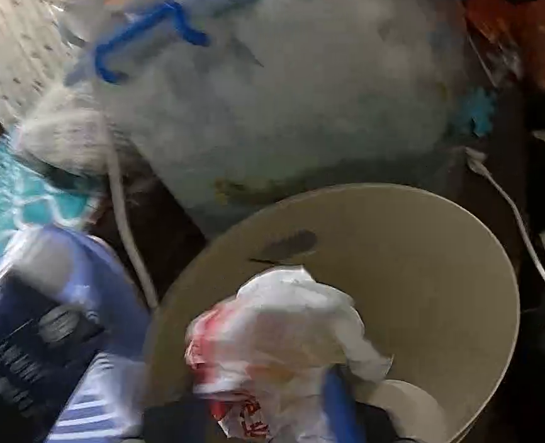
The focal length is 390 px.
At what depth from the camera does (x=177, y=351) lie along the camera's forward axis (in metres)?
0.223

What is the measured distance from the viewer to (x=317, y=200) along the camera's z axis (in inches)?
11.13

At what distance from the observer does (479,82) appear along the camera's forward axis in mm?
696

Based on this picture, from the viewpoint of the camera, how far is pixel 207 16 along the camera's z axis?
0.987 feet

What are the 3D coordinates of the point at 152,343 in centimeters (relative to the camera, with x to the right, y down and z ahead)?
(-7.2, 7.1, 21.5)

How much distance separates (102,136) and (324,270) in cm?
43.3

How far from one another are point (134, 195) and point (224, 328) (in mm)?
551

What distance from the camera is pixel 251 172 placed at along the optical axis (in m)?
0.449

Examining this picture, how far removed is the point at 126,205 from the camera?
1.935ft

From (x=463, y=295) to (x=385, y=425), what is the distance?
0.524 ft

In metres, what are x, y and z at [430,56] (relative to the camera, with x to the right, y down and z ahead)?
(0.142, -0.155, 0.312)

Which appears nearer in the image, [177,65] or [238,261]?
[238,261]

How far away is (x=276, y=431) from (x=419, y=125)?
0.302 meters

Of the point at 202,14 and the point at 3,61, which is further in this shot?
the point at 3,61

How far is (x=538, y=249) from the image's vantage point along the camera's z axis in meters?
0.417

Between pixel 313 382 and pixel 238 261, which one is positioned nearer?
pixel 313 382

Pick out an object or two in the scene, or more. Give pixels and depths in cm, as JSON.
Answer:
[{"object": "beige bin", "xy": [454, 271], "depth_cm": 22.2}, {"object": "blue latch", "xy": [170, 14], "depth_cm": 29.3}]

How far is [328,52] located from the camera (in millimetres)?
305
